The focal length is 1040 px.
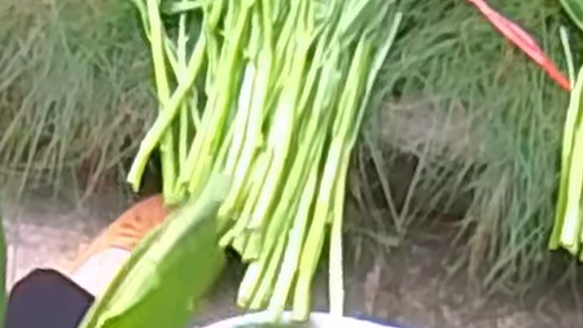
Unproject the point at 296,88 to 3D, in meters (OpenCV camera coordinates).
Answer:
(0.003, -0.056, 0.772)

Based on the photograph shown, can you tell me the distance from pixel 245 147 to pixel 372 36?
0.435 ft

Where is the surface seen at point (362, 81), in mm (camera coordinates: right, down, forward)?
(54, -63, 792)

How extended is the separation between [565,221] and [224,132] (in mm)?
259

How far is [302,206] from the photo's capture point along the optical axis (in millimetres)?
769

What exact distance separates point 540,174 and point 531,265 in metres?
0.08

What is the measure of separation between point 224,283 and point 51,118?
183 mm

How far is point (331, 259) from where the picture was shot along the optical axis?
76.7cm

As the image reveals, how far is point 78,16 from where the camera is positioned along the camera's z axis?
2.616ft

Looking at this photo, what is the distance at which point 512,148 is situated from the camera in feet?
2.50

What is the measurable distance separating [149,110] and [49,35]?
0.10 m

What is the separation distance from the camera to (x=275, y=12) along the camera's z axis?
0.79 metres

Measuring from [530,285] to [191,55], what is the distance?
32.2 cm

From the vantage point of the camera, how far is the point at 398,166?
798mm

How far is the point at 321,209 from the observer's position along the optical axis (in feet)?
2.52

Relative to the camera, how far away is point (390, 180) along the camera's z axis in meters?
0.80

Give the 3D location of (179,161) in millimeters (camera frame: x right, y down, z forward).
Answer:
(-85, -2, 794)

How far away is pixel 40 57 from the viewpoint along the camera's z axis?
0.78 m
